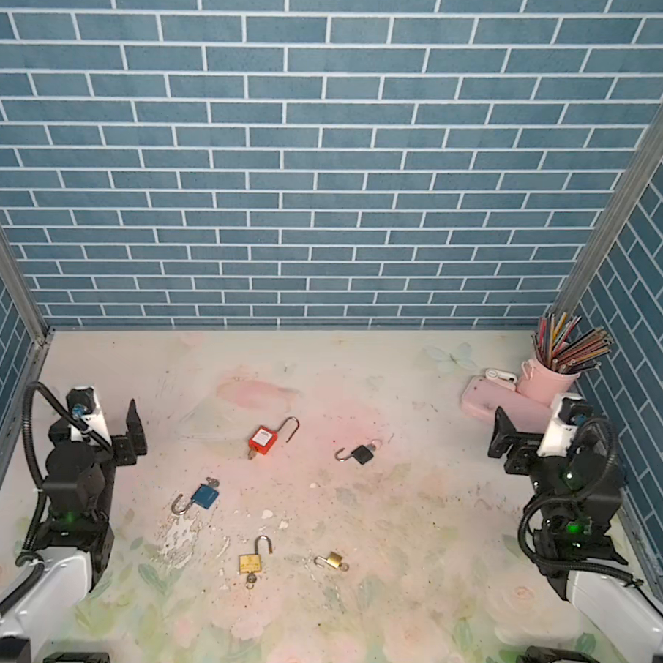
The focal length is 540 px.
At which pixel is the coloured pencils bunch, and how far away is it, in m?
(559, 342), 1.059 m
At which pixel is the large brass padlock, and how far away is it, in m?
(248, 563), 0.884 m
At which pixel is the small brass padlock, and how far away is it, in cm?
(335, 560), 89.2 cm
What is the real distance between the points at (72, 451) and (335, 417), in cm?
56.7
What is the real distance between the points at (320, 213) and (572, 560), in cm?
72.3
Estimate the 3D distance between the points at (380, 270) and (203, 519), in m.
0.63
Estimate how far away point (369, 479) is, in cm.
99.8
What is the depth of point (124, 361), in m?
1.18
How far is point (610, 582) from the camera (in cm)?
57.2
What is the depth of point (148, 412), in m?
1.09
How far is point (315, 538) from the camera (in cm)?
92.4
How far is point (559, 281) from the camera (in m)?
1.19
